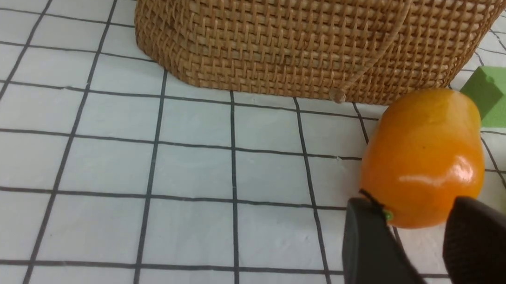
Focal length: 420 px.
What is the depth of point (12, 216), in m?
0.216
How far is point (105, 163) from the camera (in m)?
0.251
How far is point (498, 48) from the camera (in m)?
0.446
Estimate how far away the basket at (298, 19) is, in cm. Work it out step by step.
Physical size ≈ 25.5 cm
Opposite edges: (134, 27), (490, 27)
Apparent size = 490 − 134 = 356 px
Depth = focal length × physical size / apparent size = 420 × 25.5 / 356 = 30.1 cm
